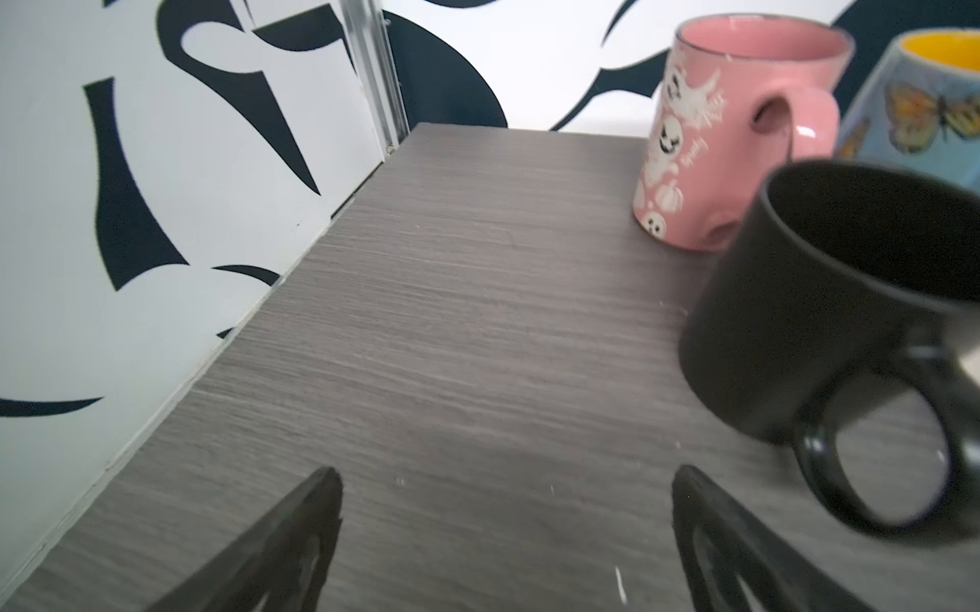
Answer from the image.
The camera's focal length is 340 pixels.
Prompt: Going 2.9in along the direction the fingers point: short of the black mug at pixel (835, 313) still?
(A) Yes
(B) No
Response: B

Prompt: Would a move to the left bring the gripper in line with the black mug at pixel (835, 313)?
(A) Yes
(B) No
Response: B

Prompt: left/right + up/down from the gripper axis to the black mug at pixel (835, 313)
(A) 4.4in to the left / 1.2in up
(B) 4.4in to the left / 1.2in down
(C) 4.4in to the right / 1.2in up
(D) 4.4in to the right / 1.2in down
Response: C

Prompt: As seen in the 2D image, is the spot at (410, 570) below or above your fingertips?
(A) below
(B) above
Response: A

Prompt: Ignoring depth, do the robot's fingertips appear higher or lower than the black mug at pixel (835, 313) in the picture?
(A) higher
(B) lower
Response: B

